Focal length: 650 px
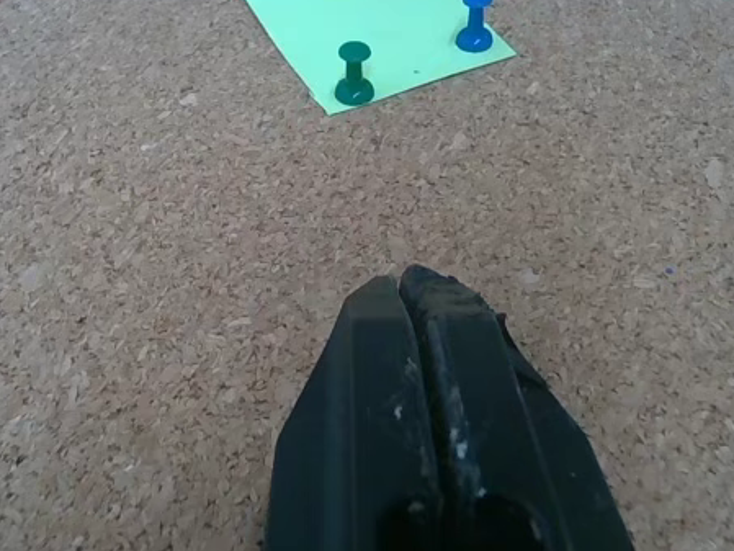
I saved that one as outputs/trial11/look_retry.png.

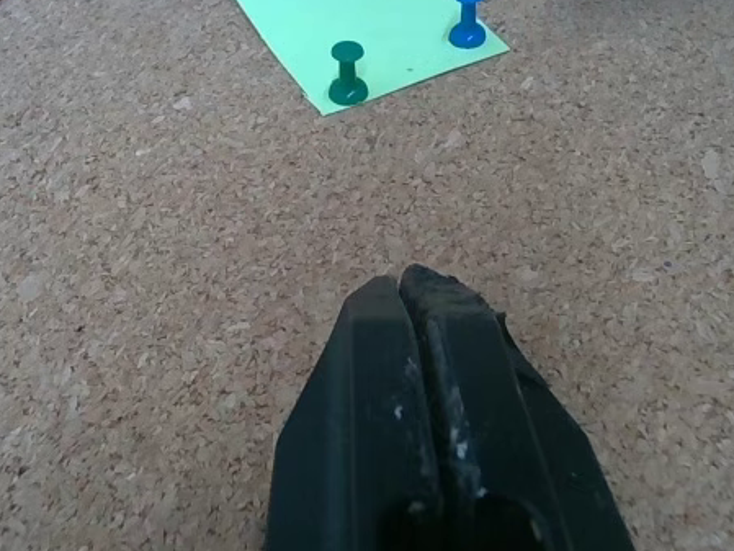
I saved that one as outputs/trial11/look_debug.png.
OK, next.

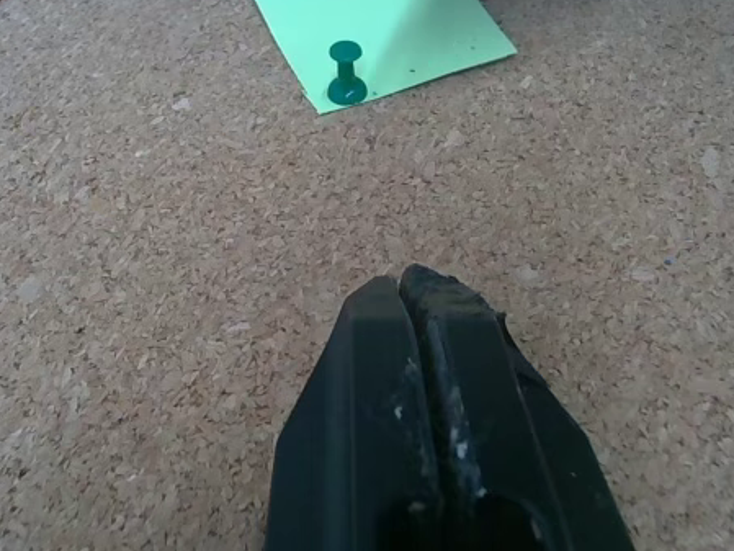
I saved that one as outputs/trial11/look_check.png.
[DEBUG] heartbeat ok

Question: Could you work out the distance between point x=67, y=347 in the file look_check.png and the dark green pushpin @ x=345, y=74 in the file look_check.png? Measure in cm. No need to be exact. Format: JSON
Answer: {"estimate_cm": 8}

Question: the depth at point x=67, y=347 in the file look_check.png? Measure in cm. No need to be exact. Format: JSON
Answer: {"estimate_cm": 11}

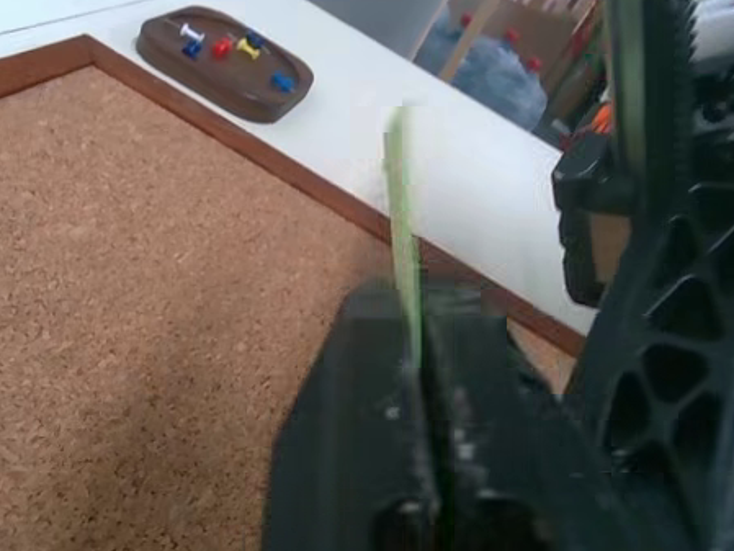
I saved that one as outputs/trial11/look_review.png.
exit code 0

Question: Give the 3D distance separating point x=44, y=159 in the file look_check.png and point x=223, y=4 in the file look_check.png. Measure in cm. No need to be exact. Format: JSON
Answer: {"estimate_cm": 7}

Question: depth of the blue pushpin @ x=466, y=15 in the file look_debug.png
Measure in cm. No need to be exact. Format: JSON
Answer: {"estimate_cm": 15}

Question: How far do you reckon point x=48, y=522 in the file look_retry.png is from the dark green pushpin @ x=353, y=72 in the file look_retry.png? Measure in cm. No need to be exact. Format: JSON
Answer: {"estimate_cm": 10}

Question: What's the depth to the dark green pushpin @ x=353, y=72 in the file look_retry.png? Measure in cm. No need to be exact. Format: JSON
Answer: {"estimate_cm": 14}

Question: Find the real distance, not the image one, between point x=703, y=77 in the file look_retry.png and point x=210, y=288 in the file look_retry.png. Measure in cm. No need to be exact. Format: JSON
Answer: {"estimate_cm": 12}

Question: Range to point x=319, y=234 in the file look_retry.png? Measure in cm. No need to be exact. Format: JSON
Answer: {"estimate_cm": 12}

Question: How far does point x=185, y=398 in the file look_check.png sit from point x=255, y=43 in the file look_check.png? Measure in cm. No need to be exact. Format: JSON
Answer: {"estimate_cm": 10}

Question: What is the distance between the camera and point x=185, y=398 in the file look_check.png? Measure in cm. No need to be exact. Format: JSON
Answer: {"estimate_cm": 10}

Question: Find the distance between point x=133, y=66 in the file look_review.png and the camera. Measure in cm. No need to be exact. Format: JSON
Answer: {"estimate_cm": 29}

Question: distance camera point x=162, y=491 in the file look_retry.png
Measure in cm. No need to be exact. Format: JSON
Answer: {"estimate_cm": 9}

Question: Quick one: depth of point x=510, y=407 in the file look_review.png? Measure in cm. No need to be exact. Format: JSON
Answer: {"estimate_cm": 6}

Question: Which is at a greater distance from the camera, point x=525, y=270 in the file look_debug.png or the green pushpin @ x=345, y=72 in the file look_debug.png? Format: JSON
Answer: {"estimate": "green pushpin @ x=345, y=72 in the file look_debug.png"}

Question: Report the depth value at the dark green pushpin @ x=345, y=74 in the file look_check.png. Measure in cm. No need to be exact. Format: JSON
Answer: {"estimate_cm": 14}

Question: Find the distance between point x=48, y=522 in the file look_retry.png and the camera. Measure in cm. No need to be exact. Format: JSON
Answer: {"estimate_cm": 9}

